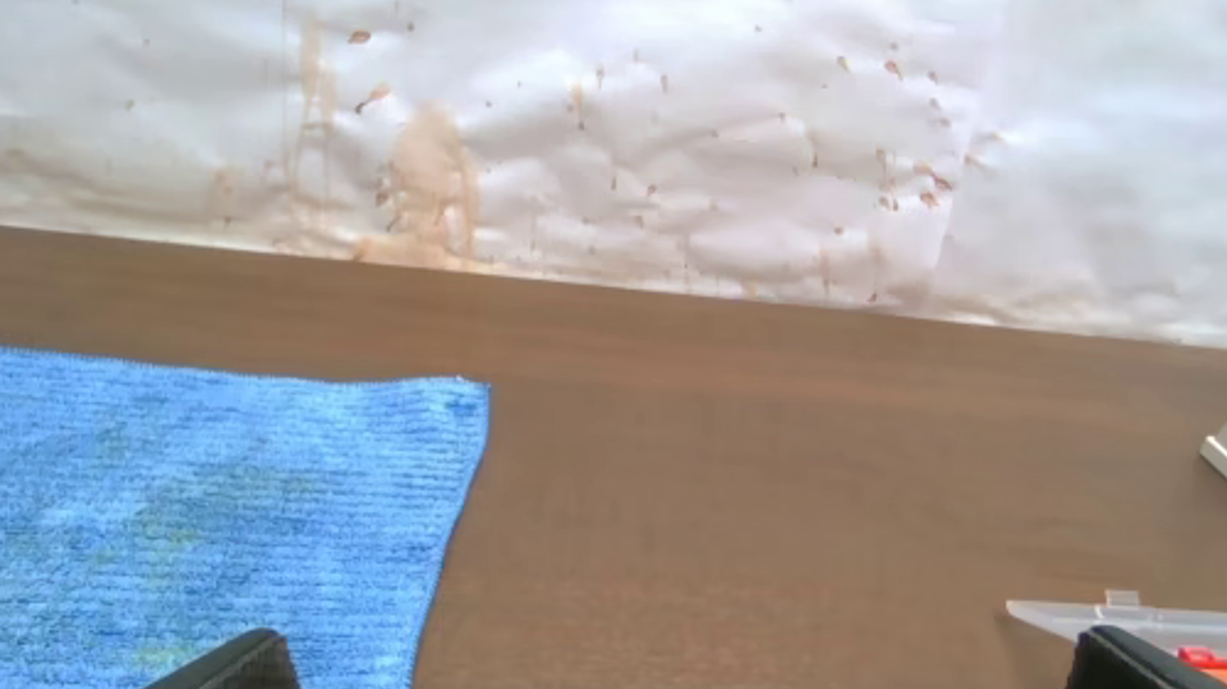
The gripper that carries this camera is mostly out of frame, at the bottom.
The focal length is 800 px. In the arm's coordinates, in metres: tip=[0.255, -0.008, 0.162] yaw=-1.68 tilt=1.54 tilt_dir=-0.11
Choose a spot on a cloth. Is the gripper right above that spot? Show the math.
Cloth: at (141, 530)
Where the gripper would land: below the image
Error right in the image ≈ -0.210 m
Error up in the image ≈ 0.177 m
Image right, in the arm's axes = (cos(yaw), sin(yaw)) = (cos(-1.68), sin(-1.68)) = (-0.109, -0.994)
Image up, in the arm's axes = (-sin(yaw), cos(yaw)) = (0.994, -0.109)
Move = error right × image right + error up × image up = -0.210 × (-0.109, -0.994) + 0.177 × (0.994, -0.109) = (0.199, 0.189) m
New position = tip + move = (0.255, -0.008) + (0.199, 0.189) = (0.454, 0.181) m
Length of the move = √(0.199² + 0.189²) = 0.274 m
Lined up (within 0.02 m)? 0.274 ≥ 0.02, so no
